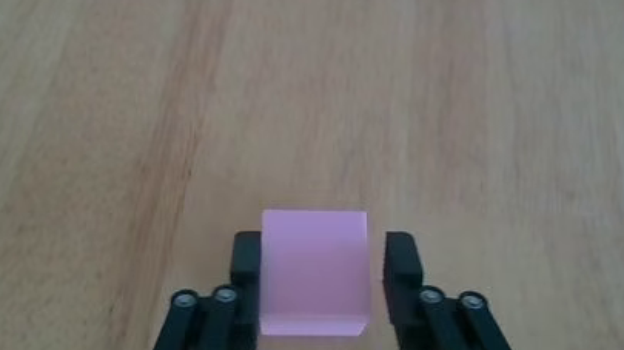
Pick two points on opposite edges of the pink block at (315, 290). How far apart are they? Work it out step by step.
Actual size ≈ 3.3 cm
Opposite edges: (315, 212), (315, 335)
Apparent size = 335 - 212 = 123 px
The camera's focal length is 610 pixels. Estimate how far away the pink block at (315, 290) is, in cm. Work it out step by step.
Distance from the camera = focal length * actual size / apparent size = 610 * 3.3 / 123 = 16.4 cm
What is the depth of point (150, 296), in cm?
19.4
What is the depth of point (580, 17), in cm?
25.1
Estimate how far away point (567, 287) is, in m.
0.194
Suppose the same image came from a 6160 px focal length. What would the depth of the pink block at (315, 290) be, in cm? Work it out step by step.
Distance from the camera = focal length * actual size / apparent size = 6160 * 3.3 / 123 = 165.3 cm
